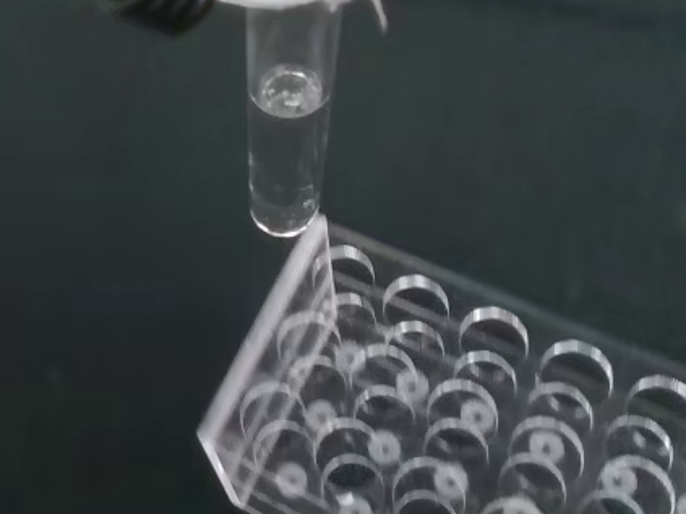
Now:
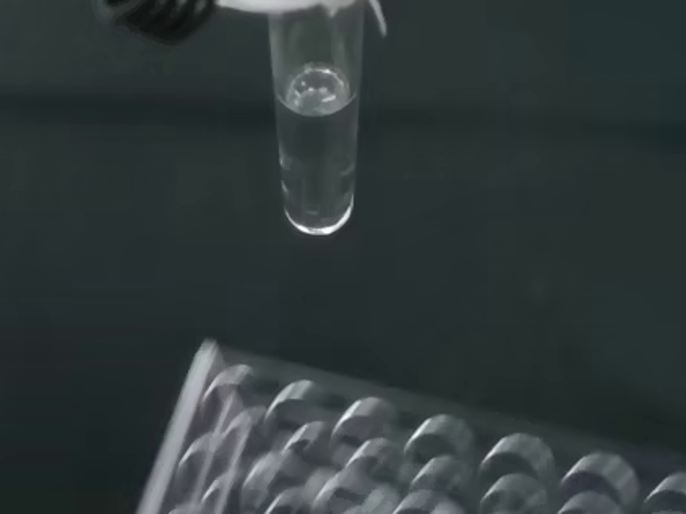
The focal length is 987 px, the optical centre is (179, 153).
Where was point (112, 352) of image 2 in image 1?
[196, 204]
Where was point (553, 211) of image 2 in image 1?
out of view
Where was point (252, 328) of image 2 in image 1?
[352, 204]
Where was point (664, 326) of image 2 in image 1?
out of view
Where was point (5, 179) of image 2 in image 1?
[103, 3]
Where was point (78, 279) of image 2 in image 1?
[169, 122]
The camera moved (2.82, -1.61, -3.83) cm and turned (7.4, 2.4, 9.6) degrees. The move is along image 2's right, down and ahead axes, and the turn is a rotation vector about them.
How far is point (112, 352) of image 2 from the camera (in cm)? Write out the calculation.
Same point in image 1: (196, 204)
Lens distortion: small
With the camera's turn undone = (196, 204) rotated by (-7.4, -2.4, -9.6) degrees = (174, 333)
Shift in x = 174 - 112 = 62 px
Pixels from centre = 174 - 179 = -5 px
Depth = (focal length · move right - pixels from centre · move ahead) / shift = (987 · 2.82 - (-5) · (-3.83)) / 62 = (2783.34 - 19.15) / 62 = 2764.19 / 62 = 44.6 cm
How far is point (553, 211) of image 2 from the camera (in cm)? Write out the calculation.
Same point in image 1: out of view, so can't triangulate
Depth by eye ≈ 44.1 cm
